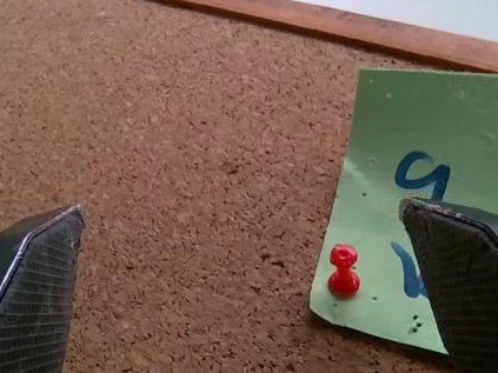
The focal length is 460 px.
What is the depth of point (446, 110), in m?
0.125
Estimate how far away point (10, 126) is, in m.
0.169
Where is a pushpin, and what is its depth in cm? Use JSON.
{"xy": [345, 271], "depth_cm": 11.2}
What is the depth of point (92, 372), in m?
0.109
